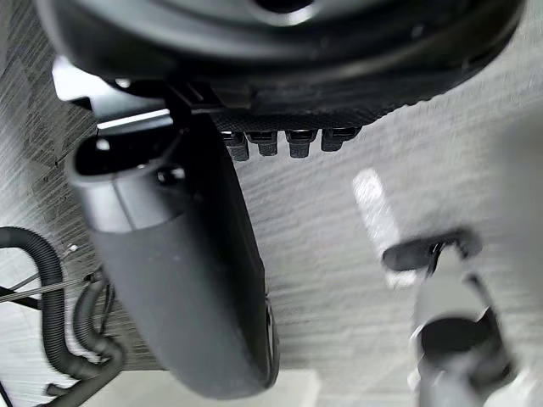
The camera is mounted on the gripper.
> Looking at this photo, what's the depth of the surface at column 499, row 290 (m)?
0.524 meters.
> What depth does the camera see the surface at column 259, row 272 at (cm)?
7.1 centimeters.
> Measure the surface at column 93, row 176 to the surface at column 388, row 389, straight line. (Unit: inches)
33.2 inches.
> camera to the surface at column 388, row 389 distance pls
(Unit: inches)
26.0 inches.
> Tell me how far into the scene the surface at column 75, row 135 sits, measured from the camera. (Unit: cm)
88.2 centimeters.
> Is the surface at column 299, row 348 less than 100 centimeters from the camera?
Yes.
